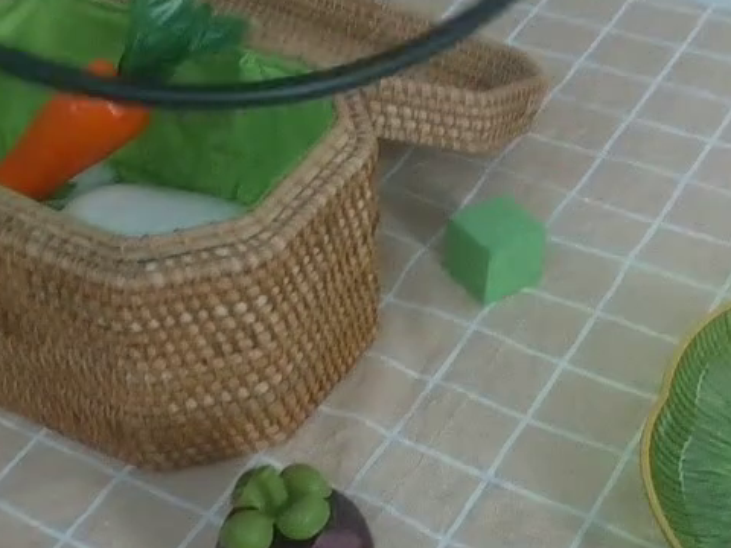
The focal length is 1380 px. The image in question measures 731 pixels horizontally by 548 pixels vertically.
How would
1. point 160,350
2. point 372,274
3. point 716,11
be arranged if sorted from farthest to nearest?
point 716,11, point 372,274, point 160,350

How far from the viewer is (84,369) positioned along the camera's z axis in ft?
1.915

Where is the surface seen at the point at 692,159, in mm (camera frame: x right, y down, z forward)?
(181, -63, 780)

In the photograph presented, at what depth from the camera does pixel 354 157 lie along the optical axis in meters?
0.590

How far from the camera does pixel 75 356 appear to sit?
582mm

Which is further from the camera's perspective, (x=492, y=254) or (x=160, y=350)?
(x=492, y=254)

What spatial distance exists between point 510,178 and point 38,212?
11.94 inches

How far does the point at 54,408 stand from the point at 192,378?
0.276ft

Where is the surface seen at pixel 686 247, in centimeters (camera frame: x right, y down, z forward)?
(16.5, -1.3, 72.4)

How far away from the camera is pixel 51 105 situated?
654mm

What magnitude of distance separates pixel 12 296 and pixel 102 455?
0.094 metres

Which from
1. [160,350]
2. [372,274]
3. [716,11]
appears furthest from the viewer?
[716,11]

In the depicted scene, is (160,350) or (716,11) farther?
(716,11)

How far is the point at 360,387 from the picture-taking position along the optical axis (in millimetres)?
655

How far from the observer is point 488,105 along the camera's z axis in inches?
27.84

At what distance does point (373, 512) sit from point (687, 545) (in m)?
0.133

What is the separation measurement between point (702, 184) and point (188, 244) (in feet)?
1.102

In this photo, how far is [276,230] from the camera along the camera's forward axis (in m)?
0.552

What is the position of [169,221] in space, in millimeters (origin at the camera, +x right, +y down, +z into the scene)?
(-92, -25, 650)

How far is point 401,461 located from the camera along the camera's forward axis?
61.9cm

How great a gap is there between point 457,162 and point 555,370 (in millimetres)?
170

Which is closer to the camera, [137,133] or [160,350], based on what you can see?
[160,350]

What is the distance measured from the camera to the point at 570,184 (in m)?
0.768
